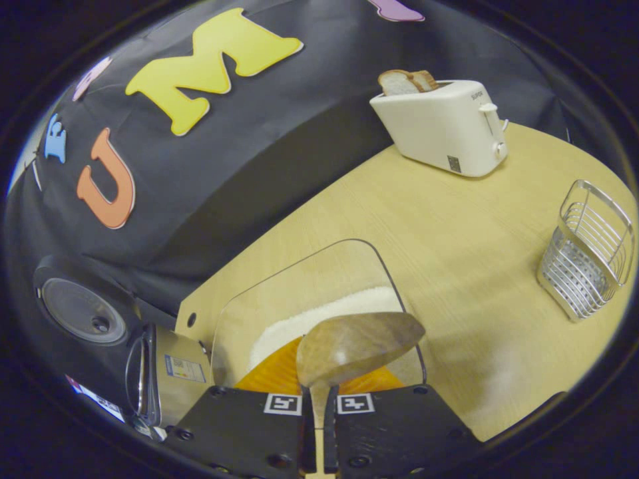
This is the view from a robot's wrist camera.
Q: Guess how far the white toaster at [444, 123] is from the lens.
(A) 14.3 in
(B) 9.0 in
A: (B) 9.0 in
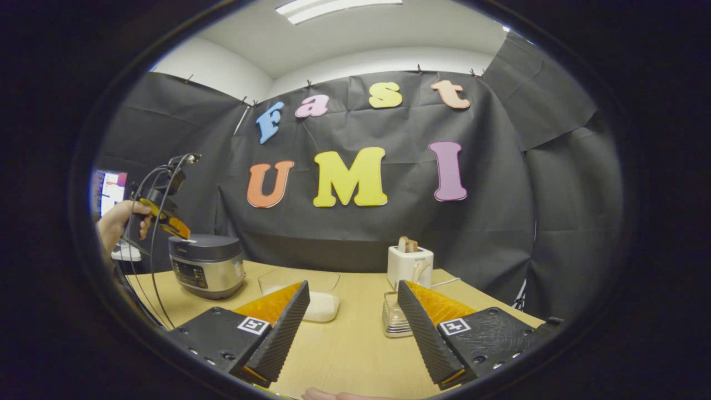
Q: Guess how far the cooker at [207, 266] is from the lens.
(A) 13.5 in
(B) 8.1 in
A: (A) 13.5 in
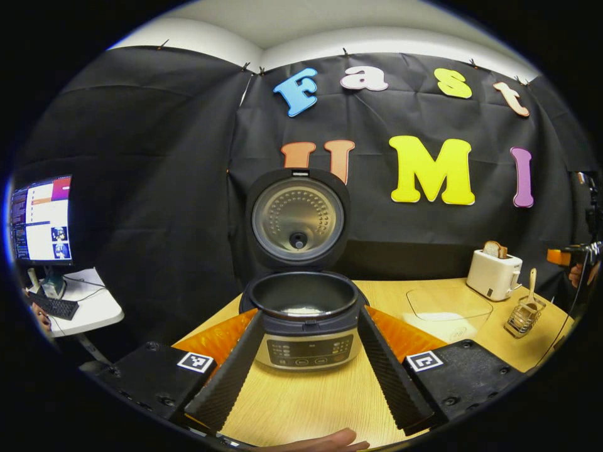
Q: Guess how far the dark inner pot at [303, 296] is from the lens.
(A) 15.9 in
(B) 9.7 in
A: (A) 15.9 in
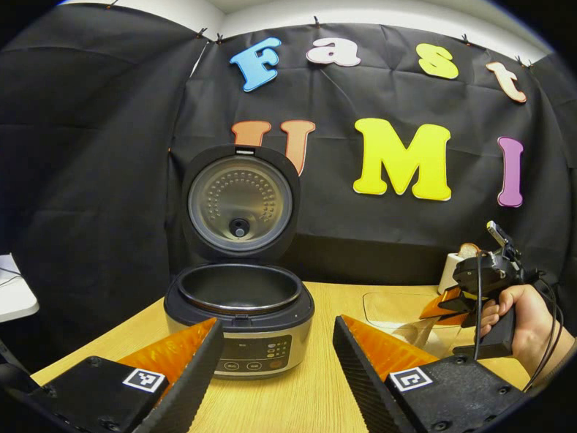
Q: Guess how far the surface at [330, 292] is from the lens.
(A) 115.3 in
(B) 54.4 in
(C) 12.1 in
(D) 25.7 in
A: (D) 25.7 in
